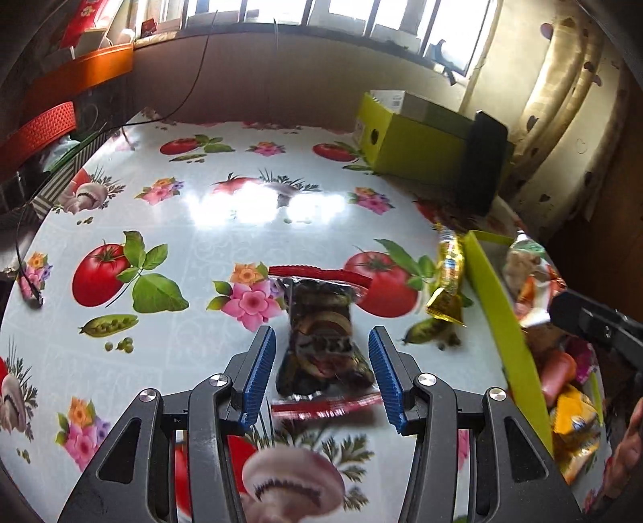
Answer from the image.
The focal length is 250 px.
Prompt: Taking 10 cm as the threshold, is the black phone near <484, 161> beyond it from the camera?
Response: yes

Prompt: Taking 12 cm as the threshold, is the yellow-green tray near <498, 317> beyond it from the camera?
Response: yes

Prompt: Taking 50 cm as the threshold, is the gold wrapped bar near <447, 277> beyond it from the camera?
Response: no

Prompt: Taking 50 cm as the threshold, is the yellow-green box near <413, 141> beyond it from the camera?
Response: no

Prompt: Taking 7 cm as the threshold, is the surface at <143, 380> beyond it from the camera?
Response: yes

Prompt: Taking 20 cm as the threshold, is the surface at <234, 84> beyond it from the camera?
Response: yes

